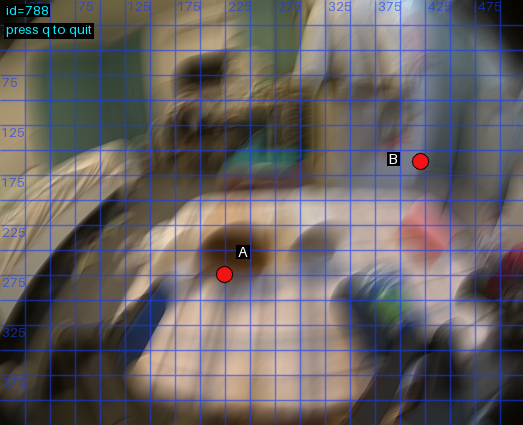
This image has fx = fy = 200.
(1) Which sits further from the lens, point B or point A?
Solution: Point B
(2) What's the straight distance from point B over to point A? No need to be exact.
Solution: Approximately 62 inches
